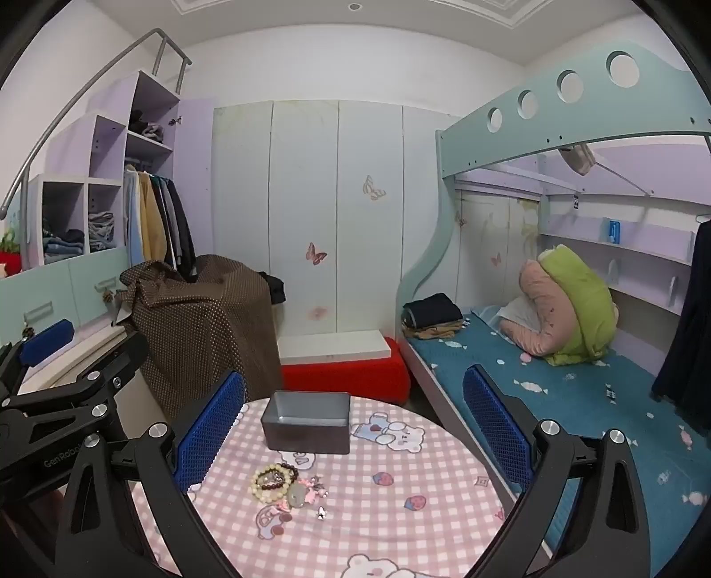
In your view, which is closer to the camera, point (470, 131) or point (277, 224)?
point (470, 131)

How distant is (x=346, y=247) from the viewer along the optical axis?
1639 millimetres

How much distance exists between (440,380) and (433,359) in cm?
18.0

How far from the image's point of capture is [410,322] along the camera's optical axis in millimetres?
1536

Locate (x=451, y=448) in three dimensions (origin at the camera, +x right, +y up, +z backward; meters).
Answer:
(0.177, -0.265, -0.402)

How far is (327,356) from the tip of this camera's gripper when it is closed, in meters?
1.372

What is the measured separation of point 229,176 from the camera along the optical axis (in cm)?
143.8

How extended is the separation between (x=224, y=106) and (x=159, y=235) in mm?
958

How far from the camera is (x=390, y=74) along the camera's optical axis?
54.34 inches

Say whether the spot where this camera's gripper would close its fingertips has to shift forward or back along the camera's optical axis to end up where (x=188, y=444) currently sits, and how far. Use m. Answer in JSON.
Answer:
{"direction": "back", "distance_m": 0.070}

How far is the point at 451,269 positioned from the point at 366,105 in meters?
1.206

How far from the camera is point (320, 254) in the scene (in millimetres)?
1631

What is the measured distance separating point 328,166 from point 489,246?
1.195 m

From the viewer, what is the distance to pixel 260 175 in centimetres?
146.4

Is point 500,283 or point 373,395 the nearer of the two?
point 373,395

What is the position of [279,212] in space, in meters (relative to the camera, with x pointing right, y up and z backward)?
(-0.415, 0.492, -1.537)

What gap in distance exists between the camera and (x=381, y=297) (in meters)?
1.745

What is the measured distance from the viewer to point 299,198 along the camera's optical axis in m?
1.532

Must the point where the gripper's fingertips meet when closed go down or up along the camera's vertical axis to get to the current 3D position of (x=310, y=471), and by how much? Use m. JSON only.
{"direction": "down", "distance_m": 0.244}

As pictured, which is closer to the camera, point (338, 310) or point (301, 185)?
point (301, 185)

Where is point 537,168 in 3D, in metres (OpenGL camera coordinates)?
(1.430, 0.971, -1.577)

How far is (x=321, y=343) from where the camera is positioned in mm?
1607

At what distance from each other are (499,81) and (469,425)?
237.3 centimetres

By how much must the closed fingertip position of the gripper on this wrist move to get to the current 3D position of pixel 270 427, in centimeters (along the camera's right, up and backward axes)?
(-13.1, -17.8, -27.0)

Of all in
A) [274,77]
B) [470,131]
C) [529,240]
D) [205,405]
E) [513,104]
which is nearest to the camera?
[205,405]

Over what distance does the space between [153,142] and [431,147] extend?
5.422ft

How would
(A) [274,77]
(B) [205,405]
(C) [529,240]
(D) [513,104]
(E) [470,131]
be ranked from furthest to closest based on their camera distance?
(C) [529,240] → (A) [274,77] → (E) [470,131] → (D) [513,104] → (B) [205,405]
